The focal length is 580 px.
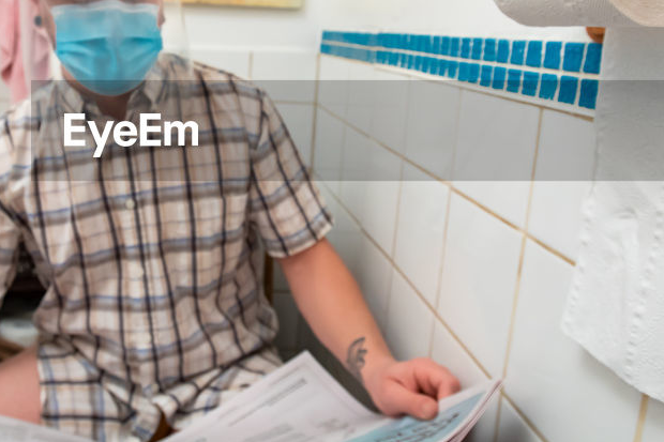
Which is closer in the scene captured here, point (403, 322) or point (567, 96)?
point (567, 96)

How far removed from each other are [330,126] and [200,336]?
18.8 inches

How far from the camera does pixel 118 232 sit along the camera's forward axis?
746mm

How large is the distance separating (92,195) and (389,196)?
1.36ft

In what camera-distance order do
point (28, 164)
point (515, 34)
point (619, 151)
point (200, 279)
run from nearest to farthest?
point (619, 151)
point (515, 34)
point (28, 164)
point (200, 279)

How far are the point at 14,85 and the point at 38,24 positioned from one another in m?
0.76

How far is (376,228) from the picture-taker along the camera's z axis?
0.92 meters

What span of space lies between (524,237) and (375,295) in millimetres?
411

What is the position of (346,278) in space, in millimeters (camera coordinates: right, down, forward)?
(13, 75, 841)

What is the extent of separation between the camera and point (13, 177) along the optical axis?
0.67 m

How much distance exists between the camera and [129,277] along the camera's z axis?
29.8 inches

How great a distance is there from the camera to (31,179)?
0.68m

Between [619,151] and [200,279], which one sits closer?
[619,151]

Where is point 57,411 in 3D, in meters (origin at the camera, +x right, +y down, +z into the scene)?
(-0.37, 0.25, 0.75)

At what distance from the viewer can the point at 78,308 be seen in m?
0.76

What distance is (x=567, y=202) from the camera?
0.50 metres

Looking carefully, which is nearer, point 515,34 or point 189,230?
point 515,34

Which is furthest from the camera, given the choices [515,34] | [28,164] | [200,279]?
[200,279]

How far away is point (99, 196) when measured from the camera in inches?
28.7

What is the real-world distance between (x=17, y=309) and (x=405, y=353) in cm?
67

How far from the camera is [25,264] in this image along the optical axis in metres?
1.00

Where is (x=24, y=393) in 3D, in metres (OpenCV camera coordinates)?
(-0.42, 0.23, 0.76)

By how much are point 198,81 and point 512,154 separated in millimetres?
421
